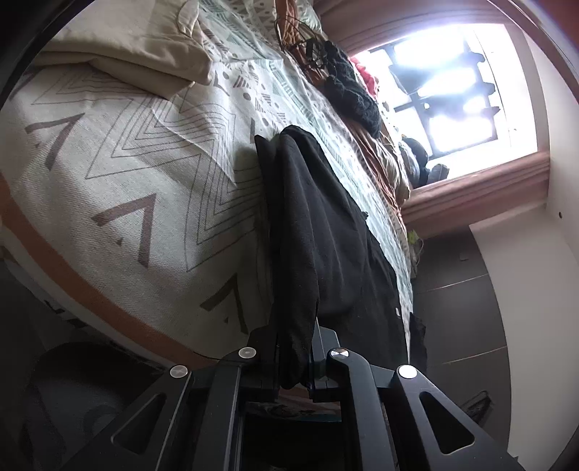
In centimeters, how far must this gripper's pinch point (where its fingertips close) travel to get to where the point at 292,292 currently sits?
3.7

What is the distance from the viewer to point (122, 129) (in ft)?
0.321

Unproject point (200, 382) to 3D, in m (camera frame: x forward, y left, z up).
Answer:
(0.065, 0.033, -0.047)

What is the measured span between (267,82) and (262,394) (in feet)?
1.547

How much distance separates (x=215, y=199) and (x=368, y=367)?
0.147 meters

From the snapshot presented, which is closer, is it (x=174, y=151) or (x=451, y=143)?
(x=174, y=151)

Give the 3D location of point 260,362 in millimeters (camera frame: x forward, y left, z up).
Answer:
(77, 12, -43)

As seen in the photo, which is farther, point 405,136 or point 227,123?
point 405,136

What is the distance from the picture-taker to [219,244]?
15.2 centimetres

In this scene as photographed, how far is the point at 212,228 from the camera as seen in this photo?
0.149 meters

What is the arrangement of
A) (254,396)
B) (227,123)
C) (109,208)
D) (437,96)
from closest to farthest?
(254,396) < (109,208) < (227,123) < (437,96)

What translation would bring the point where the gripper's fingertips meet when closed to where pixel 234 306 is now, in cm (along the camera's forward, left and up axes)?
(1.7, 3.9, -0.4)

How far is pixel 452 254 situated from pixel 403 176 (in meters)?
1.138

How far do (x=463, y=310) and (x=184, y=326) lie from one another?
6.845ft

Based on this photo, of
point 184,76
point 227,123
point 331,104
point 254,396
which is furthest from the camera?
point 331,104

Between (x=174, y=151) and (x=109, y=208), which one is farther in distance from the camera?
(x=174, y=151)

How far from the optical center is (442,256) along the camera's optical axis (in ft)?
6.148

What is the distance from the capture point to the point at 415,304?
179.0 cm

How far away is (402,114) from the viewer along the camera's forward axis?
201.0cm

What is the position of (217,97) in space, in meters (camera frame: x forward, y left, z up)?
(0.177, 0.075, 0.157)

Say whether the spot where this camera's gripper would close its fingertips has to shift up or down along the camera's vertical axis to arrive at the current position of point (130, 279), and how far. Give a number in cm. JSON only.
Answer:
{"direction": "up", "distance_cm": 2.0}

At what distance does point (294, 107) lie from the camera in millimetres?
425

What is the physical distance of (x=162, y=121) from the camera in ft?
0.425

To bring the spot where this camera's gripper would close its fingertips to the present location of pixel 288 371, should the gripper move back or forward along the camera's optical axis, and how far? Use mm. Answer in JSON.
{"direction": "back", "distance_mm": 50}

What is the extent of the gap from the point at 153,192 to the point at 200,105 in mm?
107

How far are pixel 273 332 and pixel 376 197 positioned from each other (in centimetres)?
90.2

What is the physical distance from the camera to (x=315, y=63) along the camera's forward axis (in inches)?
25.77
